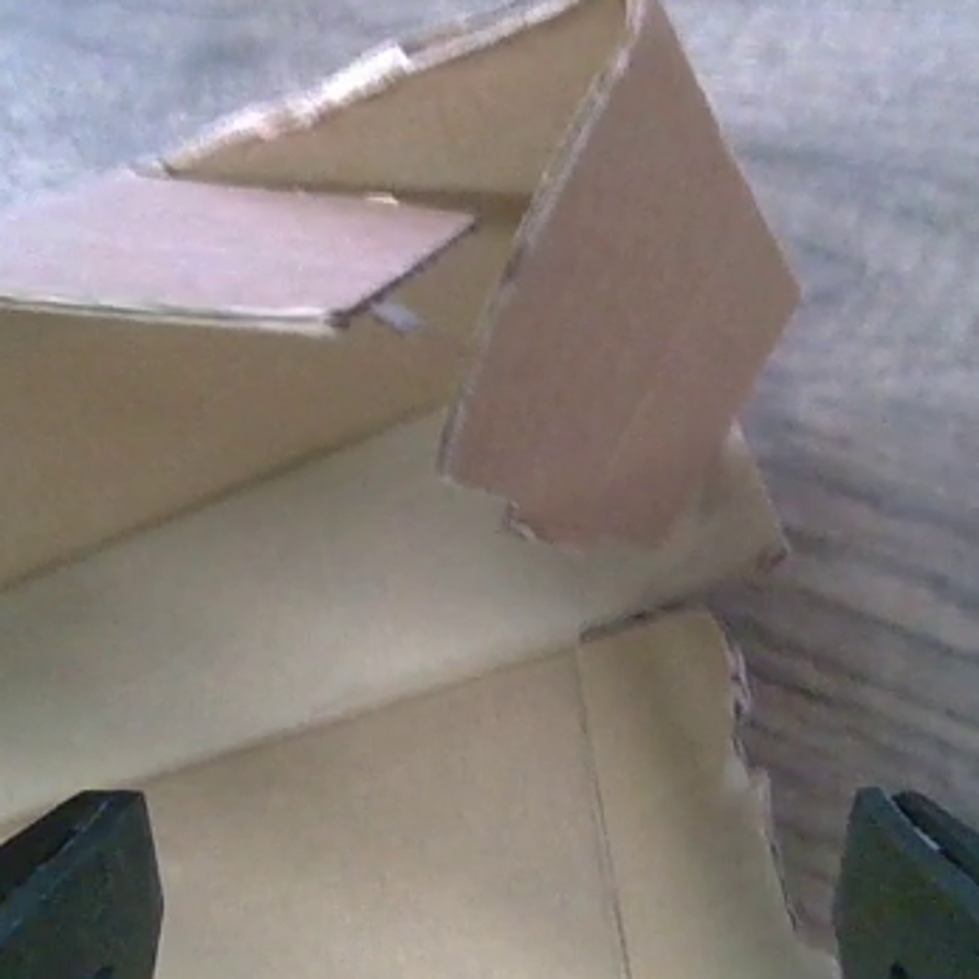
Q1. Which direction, left or right, aligns the end effector with the paper box at (269, 478)?
A1. left

Q2. Robot, how far forward along the gripper's axis is the paper box at (269, 478) from your fingertips? Round it.
A2. 5 inches

